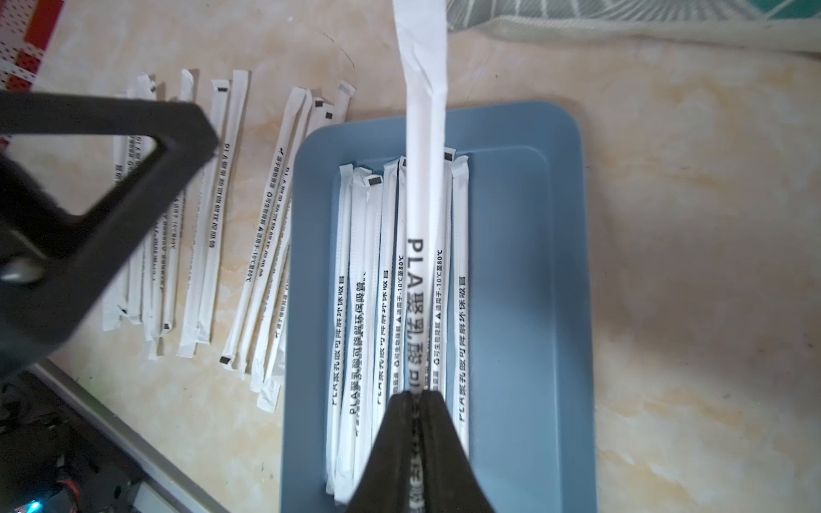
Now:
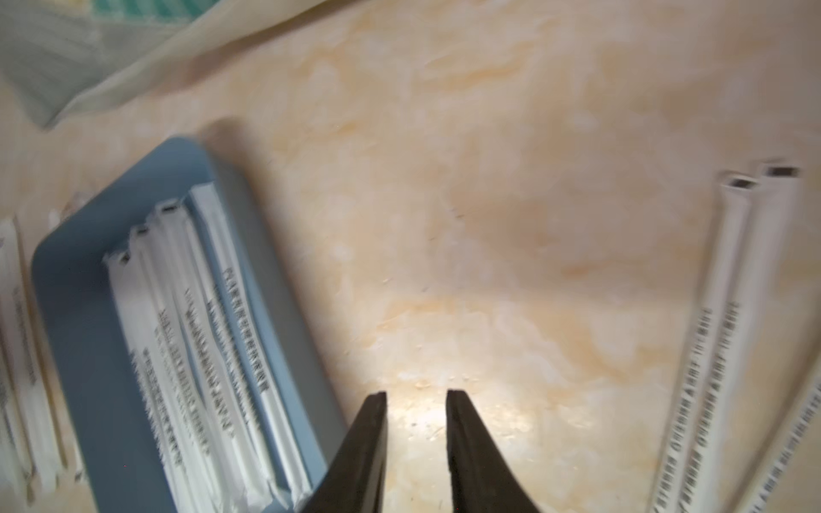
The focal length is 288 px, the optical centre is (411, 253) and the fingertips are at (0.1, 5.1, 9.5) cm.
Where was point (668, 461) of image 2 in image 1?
out of view
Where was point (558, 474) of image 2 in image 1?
out of view
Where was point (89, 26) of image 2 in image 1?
out of view
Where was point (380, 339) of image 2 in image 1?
[643, 417]
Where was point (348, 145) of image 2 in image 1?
[696, 198]
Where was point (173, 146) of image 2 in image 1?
[533, 108]
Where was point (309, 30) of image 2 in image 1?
[701, 53]
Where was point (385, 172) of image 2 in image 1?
[731, 251]
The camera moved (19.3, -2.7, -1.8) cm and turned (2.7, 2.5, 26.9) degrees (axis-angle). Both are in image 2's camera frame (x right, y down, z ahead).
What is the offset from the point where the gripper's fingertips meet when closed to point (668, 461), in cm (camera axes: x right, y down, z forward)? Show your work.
Match in image 1: out of view, so can't triangulate
Depth by eye ≈ 16.2 cm
Right of the camera ≈ 14.5 cm
Down from the camera ≈ 11.0 cm
From the fingertips = (right, down, depth) - fingertips = (14.5, 11.0, 16.2) - (0.1, 5.1, 9.5) = (14.4, 5.9, 6.7) cm
Between the fingers? no
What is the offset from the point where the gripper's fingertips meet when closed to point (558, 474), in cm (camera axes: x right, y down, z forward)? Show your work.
Match in image 1: out of view, so can't triangulate
Depth by eye ≈ 17.6 cm
Right of the camera ≈ 9.0 cm
Down from the camera ≈ 12.6 cm
From the fingertips = (right, down, depth) - fingertips = (9.0, 12.6, 17.6) - (0.1, 5.1, 9.5) = (8.9, 7.5, 8.1) cm
Between the fingers? no
